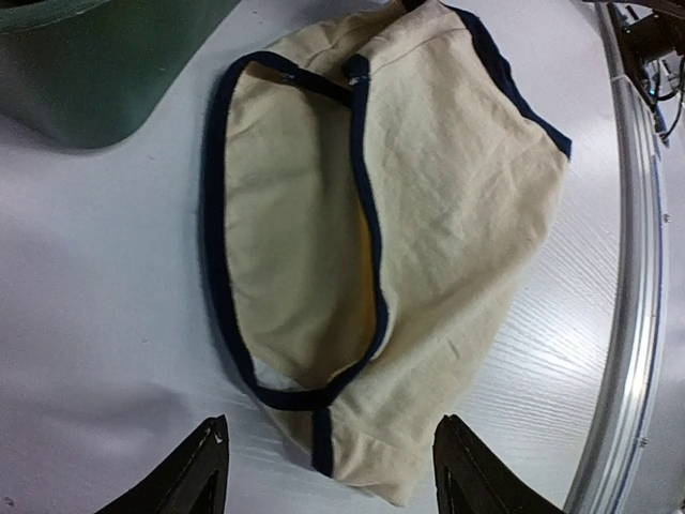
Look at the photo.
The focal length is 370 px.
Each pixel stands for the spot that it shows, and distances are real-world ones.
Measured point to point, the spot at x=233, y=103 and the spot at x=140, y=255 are 2.8 inches apart.
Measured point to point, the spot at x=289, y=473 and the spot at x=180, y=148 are 5.2 inches apart.
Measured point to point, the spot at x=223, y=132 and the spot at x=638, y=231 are 14.1 inches apart.
